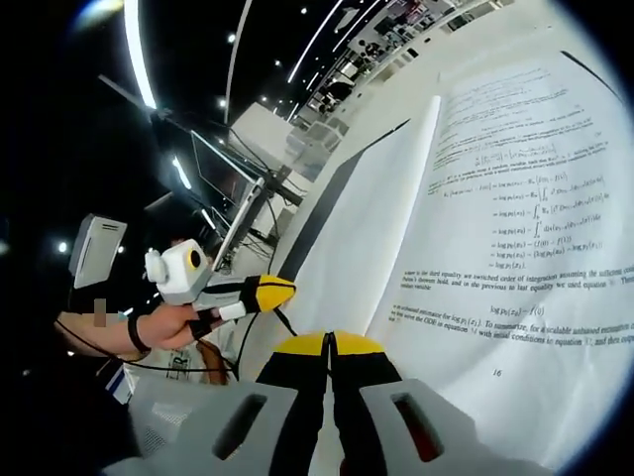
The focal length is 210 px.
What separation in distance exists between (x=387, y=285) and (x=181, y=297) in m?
0.22

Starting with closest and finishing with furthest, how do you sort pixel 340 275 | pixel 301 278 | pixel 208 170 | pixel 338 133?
pixel 340 275 → pixel 301 278 → pixel 208 170 → pixel 338 133

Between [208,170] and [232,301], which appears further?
[208,170]

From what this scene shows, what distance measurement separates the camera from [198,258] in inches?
9.04

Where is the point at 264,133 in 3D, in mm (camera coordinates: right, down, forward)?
(-1313, -2357, 3950)

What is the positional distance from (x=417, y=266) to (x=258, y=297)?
0.638 ft

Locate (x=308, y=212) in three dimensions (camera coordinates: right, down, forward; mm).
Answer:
(-37, -68, 475)

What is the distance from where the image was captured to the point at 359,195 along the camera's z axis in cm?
26.5

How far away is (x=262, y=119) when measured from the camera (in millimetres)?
3979

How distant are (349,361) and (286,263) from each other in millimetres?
321

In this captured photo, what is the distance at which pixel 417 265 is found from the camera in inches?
4.62

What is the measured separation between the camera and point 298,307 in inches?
9.18

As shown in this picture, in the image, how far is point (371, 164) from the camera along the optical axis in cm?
29.1

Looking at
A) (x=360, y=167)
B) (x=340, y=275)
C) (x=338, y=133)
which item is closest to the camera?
(x=340, y=275)

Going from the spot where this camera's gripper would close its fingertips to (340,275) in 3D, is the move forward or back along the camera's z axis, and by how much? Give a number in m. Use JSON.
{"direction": "forward", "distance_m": 0.071}

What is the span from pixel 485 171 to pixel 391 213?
92mm

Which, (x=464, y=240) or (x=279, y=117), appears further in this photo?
(x=279, y=117)

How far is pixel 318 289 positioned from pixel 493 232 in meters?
0.17

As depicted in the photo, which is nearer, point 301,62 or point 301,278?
point 301,278

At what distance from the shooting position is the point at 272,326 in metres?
0.28

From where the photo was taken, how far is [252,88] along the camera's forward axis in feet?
11.54

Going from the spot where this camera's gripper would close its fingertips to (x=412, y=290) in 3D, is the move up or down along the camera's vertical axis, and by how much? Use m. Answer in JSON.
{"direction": "up", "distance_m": 0.034}

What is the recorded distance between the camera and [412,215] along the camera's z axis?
147mm

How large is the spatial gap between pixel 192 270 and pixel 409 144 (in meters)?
0.30

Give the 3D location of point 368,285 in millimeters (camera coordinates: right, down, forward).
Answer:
(32, 32, 152)

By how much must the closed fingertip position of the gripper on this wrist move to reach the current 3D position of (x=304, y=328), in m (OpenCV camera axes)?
(-0.024, 0.024, 0.069)

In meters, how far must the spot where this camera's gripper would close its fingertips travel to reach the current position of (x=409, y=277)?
0.06
